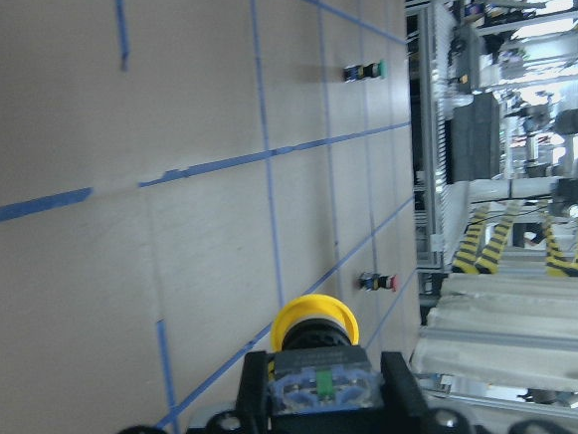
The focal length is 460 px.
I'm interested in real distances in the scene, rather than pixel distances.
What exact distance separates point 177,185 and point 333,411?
0.386m

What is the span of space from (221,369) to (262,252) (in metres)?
0.167

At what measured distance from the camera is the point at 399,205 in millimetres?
1369

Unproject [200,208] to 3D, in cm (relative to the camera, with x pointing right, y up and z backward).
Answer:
(-10.0, 1.0, -52.0)

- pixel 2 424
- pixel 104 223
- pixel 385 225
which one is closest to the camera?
pixel 2 424

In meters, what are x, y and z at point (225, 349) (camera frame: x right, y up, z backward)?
(-0.077, -0.162, -0.562)

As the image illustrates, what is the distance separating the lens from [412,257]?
151.3 centimetres

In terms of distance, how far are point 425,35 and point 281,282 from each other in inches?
65.18

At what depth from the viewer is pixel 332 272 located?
2.883ft

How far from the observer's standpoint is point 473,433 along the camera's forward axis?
0.108 m

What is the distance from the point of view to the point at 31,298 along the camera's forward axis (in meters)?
0.339

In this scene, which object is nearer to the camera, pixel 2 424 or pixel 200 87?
pixel 2 424

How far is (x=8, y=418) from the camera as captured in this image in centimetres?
32.2

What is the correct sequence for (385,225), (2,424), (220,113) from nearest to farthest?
1. (2,424)
2. (220,113)
3. (385,225)

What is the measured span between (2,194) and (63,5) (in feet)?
0.525

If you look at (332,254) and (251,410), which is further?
(332,254)

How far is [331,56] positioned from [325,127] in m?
0.148

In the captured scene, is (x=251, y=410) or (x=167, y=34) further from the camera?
(x=167, y=34)

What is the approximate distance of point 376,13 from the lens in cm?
116.3

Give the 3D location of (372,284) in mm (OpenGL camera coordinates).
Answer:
(183, -148, -1015)

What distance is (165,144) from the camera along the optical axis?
470 mm

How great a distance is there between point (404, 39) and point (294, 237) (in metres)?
0.978

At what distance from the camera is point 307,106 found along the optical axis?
78.5 cm
